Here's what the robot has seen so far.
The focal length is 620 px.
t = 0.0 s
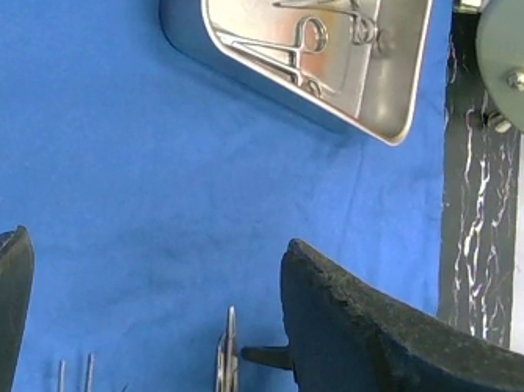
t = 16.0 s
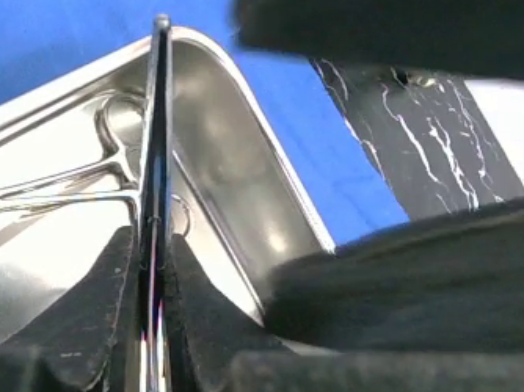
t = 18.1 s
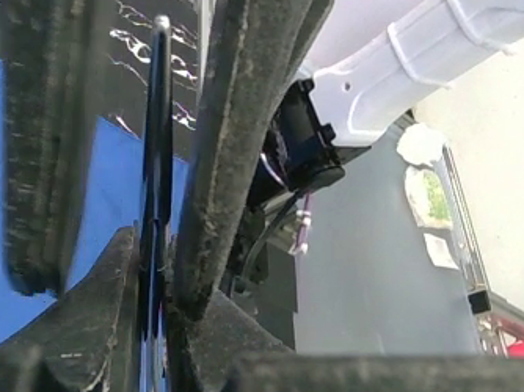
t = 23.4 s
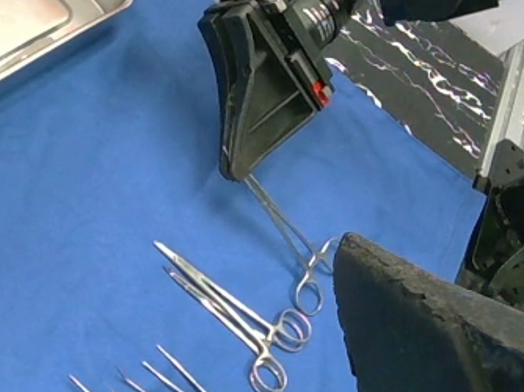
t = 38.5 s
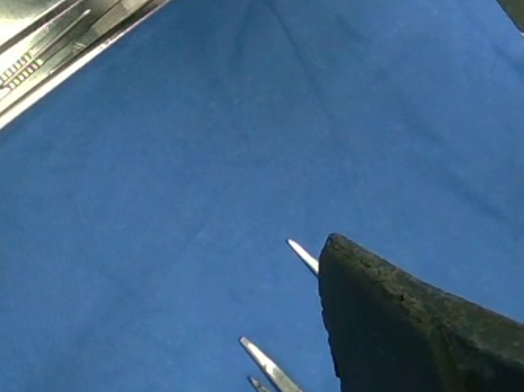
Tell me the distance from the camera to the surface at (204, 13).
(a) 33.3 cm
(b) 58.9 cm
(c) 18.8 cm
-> a
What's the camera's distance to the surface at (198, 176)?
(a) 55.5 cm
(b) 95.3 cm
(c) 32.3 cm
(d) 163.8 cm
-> c
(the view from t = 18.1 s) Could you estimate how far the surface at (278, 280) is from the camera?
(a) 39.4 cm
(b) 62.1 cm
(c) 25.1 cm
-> b
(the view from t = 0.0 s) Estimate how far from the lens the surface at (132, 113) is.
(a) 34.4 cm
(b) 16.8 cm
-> a
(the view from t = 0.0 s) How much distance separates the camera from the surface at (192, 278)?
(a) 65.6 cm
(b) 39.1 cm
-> b
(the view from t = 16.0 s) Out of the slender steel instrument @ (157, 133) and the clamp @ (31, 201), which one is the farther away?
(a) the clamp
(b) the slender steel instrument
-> a
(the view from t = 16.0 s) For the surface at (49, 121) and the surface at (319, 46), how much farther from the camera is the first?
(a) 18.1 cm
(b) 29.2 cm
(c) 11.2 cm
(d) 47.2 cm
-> c
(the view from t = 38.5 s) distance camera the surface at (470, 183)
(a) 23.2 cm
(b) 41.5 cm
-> b
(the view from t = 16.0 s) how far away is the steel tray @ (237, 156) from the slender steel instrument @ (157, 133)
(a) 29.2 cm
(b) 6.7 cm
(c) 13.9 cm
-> c
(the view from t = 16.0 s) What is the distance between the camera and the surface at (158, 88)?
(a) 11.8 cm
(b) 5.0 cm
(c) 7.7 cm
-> a
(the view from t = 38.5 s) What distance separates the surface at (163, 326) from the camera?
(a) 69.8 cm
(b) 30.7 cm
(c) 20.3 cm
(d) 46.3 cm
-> b
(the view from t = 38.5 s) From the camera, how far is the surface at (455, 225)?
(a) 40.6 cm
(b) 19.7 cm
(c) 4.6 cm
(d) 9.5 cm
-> a
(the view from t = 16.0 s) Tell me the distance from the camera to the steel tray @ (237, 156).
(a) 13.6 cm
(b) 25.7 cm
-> b
